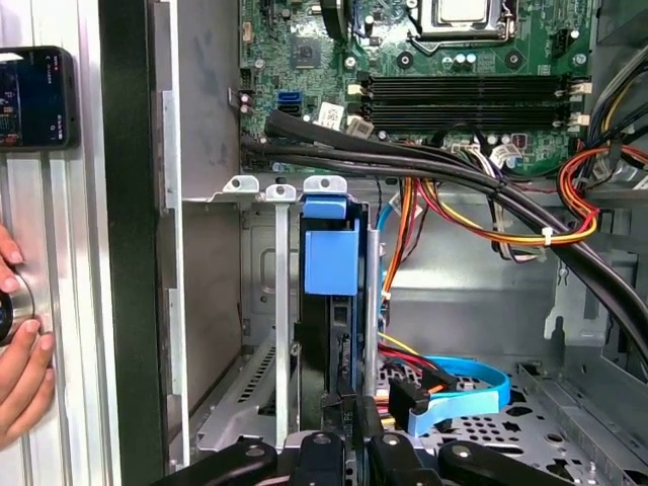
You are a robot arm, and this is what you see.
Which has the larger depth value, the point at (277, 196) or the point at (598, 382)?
I'd go with the point at (598, 382).
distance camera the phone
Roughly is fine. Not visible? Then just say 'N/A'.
32 centimetres from the camera.
